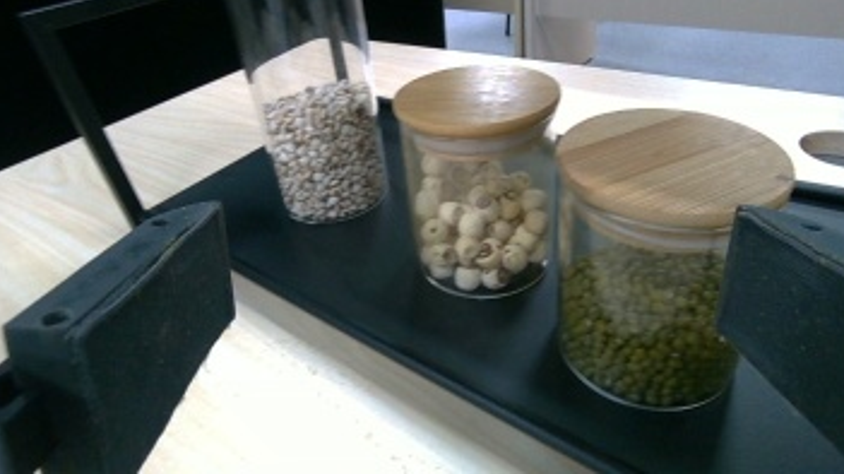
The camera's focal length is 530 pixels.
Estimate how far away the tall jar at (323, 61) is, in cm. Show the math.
Physical span ≈ 7.0 cm
Edge pixels: (245, 72), (369, 55)
Span in the image = √((369 - 245)² + (72 - 55)²) = 125 px
Distance = focal length · physical span / span in the image = 530 · 7.0 / 125 = 29.7 cm
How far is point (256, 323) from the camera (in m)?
0.27
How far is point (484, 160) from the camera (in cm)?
22.6
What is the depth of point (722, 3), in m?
1.50
